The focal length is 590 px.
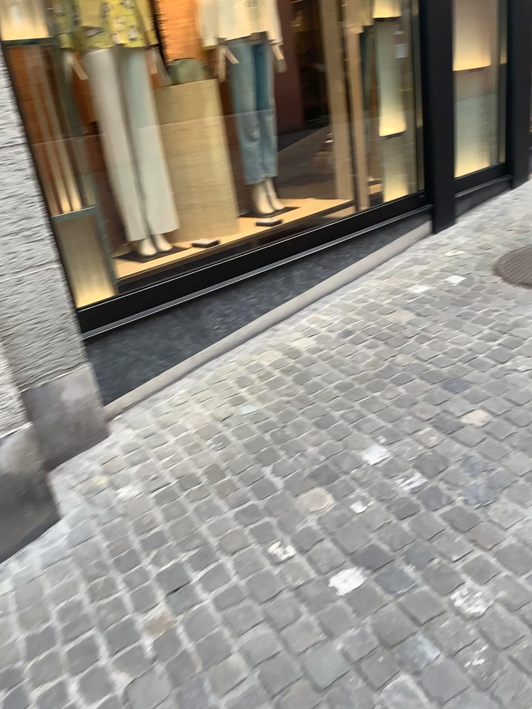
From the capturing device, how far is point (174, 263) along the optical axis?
114 inches

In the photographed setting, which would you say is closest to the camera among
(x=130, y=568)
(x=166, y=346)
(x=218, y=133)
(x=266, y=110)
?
(x=130, y=568)

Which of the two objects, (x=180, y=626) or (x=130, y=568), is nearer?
(x=180, y=626)

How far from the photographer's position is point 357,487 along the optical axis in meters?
2.03

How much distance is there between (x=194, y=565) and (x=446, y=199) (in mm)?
3142

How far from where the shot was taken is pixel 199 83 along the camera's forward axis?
3316 millimetres

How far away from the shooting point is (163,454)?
2.41 meters

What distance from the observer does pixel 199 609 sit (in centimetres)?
170

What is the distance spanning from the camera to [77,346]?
95.2 inches

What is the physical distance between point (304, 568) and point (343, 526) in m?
0.20

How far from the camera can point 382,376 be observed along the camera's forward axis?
2615 mm

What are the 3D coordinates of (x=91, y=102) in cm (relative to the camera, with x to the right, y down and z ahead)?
(-87, -122, 294)

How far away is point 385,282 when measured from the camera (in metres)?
3.53

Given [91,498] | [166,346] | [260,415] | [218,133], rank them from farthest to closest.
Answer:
[218,133]
[166,346]
[260,415]
[91,498]

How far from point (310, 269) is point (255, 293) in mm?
439

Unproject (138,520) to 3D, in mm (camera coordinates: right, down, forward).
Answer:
(-446, 616, 2080)

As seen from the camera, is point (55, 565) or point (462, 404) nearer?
point (55, 565)

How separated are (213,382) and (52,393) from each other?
0.76 metres

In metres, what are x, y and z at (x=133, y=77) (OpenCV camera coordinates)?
(-0.68, -1.39, 3.04)

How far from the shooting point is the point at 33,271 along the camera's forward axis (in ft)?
7.34

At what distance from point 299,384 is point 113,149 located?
1575 mm

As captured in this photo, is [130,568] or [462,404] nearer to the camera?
[130,568]

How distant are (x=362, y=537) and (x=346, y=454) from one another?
422 mm
